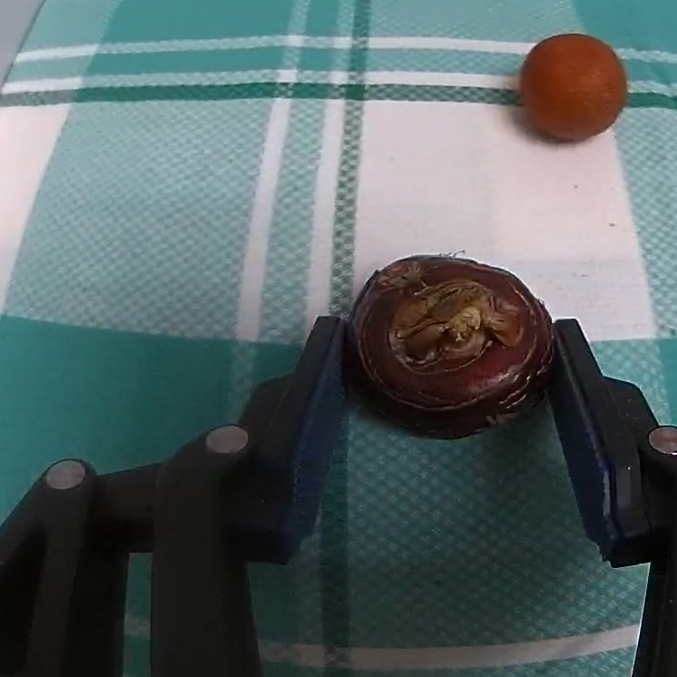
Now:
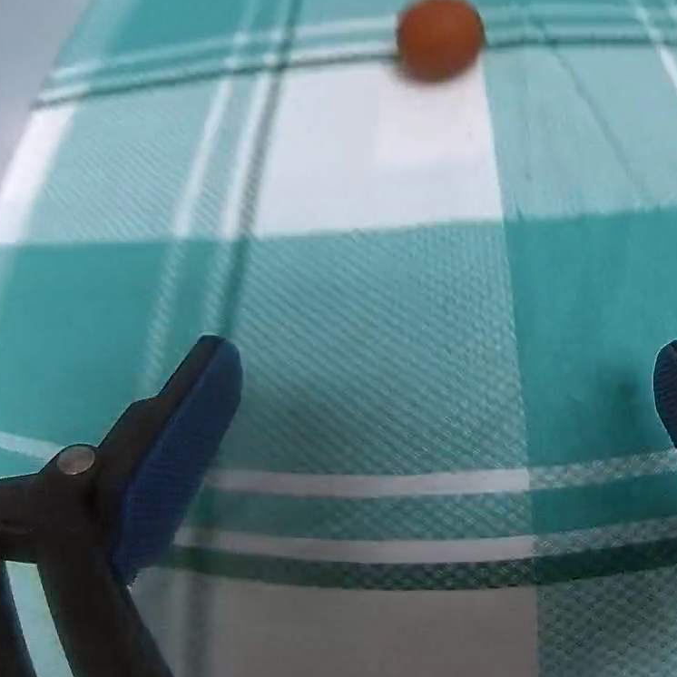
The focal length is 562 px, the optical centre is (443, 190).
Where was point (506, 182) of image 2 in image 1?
[656, 290]
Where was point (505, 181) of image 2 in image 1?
[654, 287]
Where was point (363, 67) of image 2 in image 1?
[465, 108]
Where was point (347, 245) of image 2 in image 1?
hidden
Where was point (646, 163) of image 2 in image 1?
out of view
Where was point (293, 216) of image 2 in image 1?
hidden
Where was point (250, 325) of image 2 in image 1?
[366, 475]
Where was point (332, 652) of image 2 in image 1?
out of view
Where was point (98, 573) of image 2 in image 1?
on the gripper
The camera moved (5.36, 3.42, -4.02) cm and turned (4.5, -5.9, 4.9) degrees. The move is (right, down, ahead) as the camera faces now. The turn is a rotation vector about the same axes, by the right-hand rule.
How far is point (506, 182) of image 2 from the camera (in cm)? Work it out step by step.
Match in image 1: (656, 290)
Lens distortion: too large to triangulate
Depth by eye ≈ 17.1 cm
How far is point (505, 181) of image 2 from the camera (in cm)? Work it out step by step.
Match in image 1: (654, 287)
Lens distortion: too large to triangulate
Depth by eye ≈ 17.1 cm
